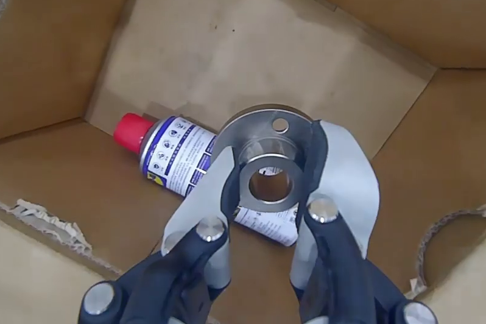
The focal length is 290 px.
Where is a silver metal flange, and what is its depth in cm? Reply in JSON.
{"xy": [267, 138], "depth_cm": 12.3}
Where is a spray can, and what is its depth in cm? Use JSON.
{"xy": [172, 147], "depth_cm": 24.1}
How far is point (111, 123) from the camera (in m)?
0.302
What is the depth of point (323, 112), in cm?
28.4
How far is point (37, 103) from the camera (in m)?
0.229
